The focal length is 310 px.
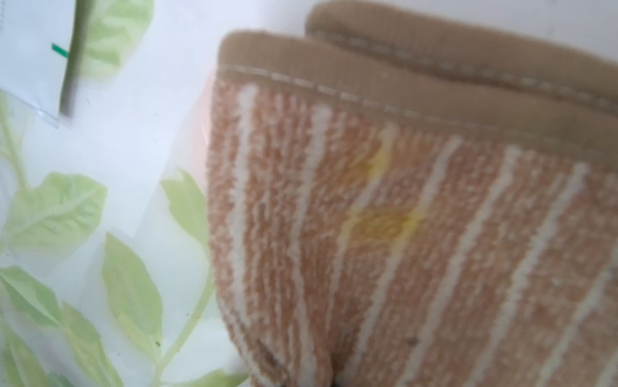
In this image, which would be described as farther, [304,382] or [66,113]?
[66,113]

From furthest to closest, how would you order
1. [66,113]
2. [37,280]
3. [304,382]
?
[37,280] > [66,113] > [304,382]

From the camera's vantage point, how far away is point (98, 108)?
109mm

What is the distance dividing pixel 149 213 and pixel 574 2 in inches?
5.33

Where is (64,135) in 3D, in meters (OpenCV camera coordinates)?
(-0.090, -0.020, 0.115)

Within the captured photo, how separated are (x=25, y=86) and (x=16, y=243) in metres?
0.07

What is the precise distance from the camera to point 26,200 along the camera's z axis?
12.6 centimetres

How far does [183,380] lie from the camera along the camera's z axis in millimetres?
130

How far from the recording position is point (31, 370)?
0.494ft

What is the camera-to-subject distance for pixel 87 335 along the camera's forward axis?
0.447ft

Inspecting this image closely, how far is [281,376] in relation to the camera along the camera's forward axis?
0.08 metres

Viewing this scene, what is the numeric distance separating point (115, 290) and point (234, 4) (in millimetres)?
111

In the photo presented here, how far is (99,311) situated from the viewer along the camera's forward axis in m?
0.13

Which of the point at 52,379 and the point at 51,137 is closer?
the point at 51,137

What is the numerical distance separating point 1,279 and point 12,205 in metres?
0.04

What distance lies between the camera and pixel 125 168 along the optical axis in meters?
0.11

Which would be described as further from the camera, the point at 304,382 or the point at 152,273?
the point at 152,273

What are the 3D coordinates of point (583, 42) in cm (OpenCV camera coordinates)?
(6.4, -3.3, 7.4)

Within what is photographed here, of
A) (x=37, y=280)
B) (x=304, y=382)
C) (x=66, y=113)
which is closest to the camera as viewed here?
(x=304, y=382)

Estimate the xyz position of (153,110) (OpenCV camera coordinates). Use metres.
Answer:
(-0.052, -0.026, 0.105)

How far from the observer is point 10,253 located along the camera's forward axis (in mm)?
135

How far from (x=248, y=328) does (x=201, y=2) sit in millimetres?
90

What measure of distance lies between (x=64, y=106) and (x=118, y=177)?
30 mm
